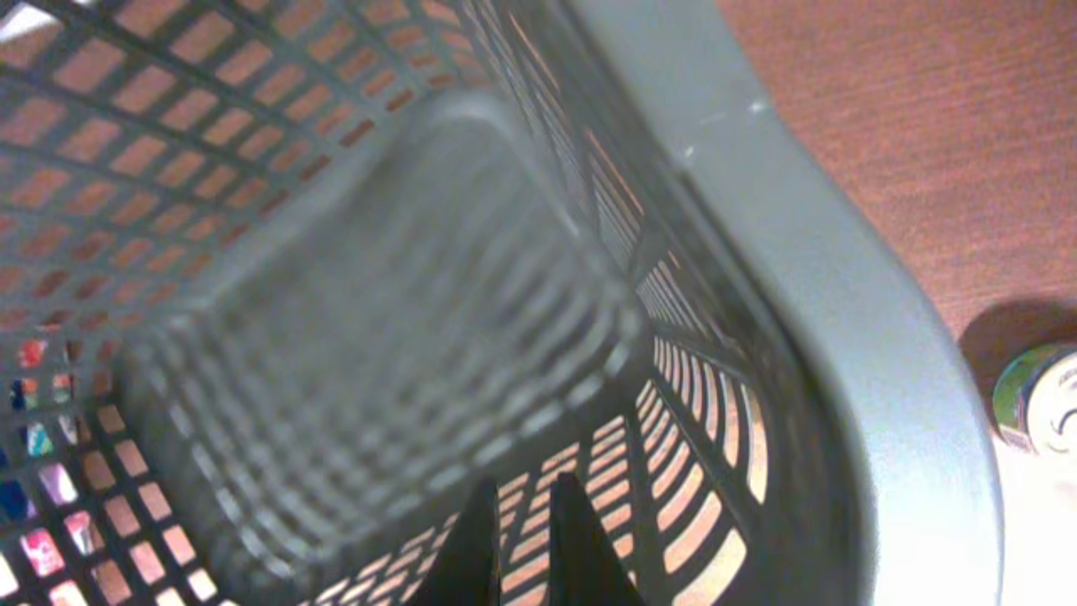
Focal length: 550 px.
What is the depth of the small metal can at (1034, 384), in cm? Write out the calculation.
True size ≈ 5.6 cm
Edges: (1034, 349), (1034, 451)
Apparent size = 451 - 349 = 102 px
Distance from the camera = focal length · true size / apparent size = 550 · 5.6 / 102 = 30.2 cm
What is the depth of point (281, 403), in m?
0.385
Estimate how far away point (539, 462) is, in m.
0.344
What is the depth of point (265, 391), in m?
0.387
